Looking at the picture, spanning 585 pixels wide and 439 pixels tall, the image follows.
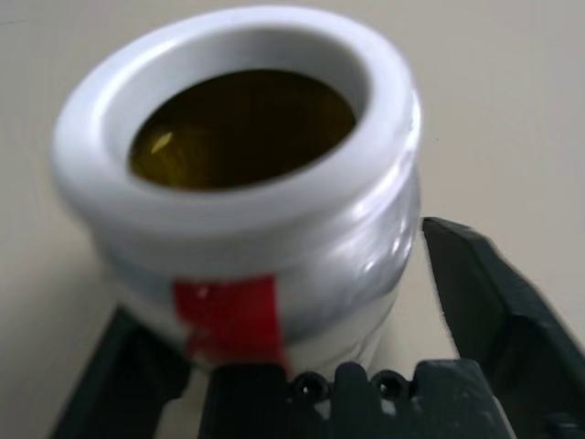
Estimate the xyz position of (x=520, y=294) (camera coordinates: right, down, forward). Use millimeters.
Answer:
(50, 16, 78)

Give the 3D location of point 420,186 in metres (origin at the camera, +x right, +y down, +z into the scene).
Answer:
(0.063, -0.018, 0.180)

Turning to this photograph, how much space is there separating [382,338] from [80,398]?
0.106m

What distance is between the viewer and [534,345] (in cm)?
7.2

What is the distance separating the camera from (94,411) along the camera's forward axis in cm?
6.2

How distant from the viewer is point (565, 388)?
0.209ft

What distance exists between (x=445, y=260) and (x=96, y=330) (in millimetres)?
135

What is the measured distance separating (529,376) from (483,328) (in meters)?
0.013

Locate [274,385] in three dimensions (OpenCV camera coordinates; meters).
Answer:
(-0.003, 0.029, 0.065)

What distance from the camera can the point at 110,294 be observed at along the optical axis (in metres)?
0.155

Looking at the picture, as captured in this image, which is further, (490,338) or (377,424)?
(490,338)

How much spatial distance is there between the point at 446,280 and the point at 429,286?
5.1 centimetres

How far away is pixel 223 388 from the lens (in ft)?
0.212

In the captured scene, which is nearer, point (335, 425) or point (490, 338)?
point (335, 425)

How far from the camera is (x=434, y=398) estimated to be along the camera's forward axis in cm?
6.0

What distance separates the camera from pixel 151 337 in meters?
0.080

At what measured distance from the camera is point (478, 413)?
5.8cm

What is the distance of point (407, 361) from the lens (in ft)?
0.441
